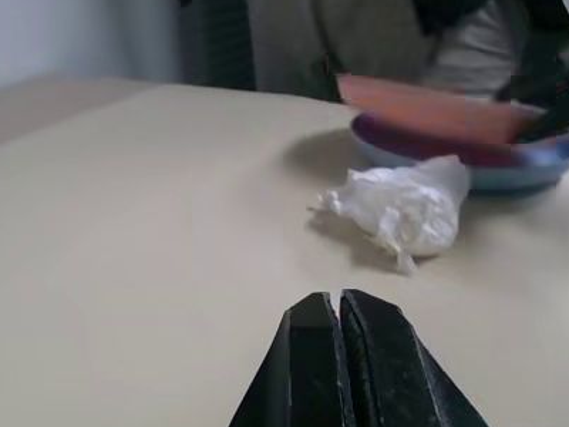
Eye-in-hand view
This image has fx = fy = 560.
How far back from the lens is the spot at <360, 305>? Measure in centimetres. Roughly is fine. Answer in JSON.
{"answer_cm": 8}
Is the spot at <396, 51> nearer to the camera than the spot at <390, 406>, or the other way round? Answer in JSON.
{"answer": "spot at <390, 406>"}
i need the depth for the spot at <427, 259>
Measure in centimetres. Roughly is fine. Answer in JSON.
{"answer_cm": 33}
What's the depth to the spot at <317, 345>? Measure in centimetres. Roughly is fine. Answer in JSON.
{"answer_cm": 7}
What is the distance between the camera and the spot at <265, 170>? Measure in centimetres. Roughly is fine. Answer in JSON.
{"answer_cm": 46}
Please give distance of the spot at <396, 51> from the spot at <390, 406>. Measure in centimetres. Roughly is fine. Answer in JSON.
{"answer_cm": 85}
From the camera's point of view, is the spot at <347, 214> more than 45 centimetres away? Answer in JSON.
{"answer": false}
